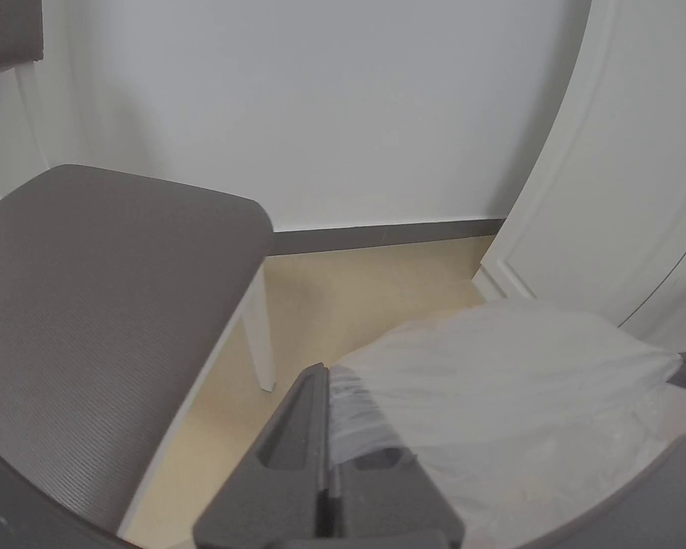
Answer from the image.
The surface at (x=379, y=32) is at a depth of 0.399m.
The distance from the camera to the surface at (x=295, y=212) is 0.695m.
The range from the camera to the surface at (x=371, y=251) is 0.871m.
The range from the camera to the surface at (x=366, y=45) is 0.416m.
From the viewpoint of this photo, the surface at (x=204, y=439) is 0.426m away.
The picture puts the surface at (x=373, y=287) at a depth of 0.768m.
